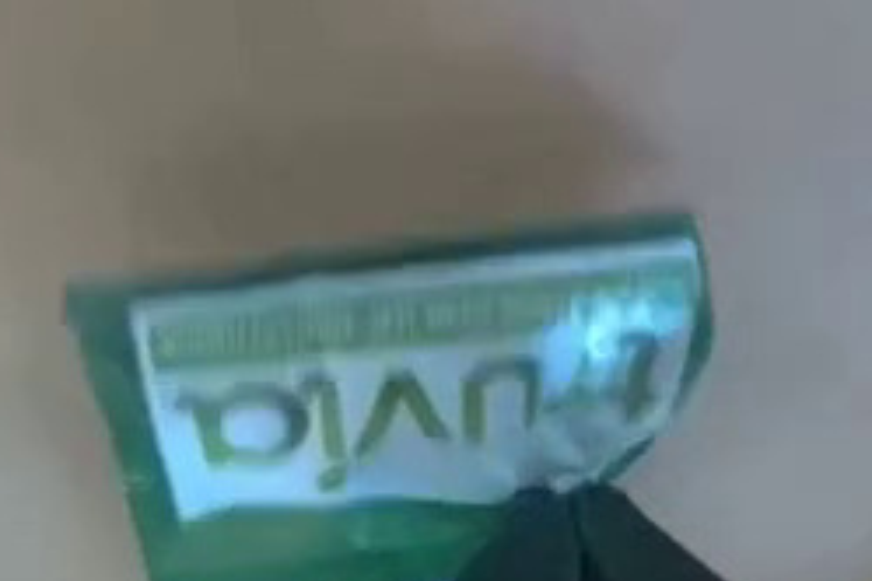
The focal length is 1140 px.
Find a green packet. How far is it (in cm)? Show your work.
Position in the image: (344, 393)
Endpoints: (116, 453), (686, 386)
Size in pixels = √((686 − 116)² + (453 − 386)²) = 574 px
True size ≈ 4.8 cm
Distance = focal length × true size ÷ size in pixels = 1140 × 4.8 ÷ 574 = 9.5 cm
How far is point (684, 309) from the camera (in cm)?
9.3
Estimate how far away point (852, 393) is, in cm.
10.1
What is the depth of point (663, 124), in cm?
8.8
